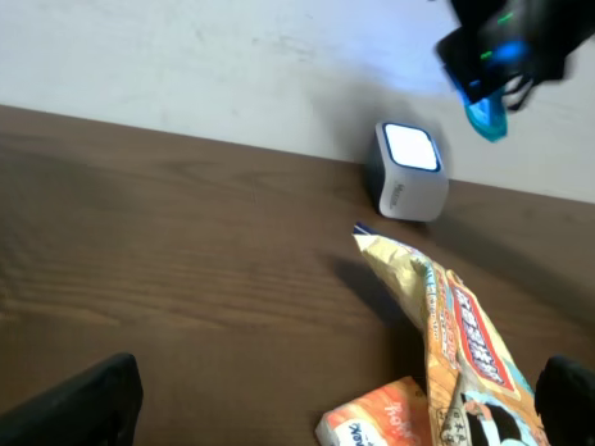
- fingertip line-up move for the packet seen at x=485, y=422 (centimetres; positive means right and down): (+8, +12)
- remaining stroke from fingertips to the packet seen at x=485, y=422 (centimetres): 9
